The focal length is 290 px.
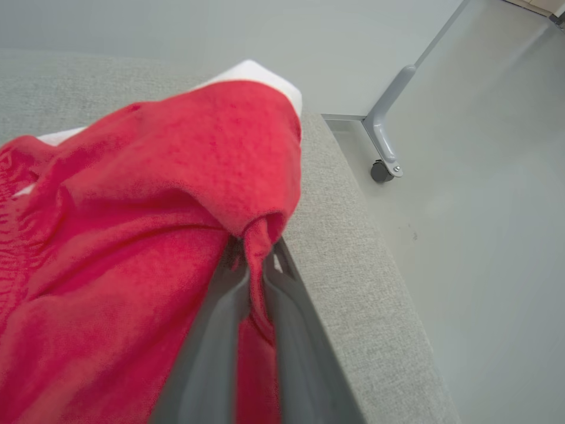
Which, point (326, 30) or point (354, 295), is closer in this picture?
point (354, 295)

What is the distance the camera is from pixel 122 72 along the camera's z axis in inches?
9.14

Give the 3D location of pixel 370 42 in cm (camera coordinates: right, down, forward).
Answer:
(18.7, -36.2, 64.3)

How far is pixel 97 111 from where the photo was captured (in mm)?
195

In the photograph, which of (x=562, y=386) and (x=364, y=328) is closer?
(x=364, y=328)

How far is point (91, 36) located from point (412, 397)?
62.5 centimetres

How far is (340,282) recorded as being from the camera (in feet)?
0.667

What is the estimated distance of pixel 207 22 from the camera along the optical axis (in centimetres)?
49.2

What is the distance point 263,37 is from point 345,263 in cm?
50.8

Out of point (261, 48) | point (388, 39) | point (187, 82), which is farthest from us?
point (388, 39)

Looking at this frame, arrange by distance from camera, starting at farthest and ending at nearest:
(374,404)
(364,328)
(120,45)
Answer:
(120,45), (364,328), (374,404)

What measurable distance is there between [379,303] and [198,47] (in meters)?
0.536

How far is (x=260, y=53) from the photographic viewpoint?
1.900ft

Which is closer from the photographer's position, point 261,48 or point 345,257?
point 345,257

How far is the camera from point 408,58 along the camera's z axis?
2.342 ft

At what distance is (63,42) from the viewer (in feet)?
1.425

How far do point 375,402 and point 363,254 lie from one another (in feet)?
0.306

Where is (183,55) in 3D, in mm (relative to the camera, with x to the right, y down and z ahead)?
(-185, -295, 525)

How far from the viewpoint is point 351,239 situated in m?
0.229

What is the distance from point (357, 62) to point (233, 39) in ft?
0.976

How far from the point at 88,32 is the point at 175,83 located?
34.4 cm

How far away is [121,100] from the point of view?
21.1cm

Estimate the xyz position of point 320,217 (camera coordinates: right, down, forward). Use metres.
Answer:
(0.028, 0.004, 0.229)
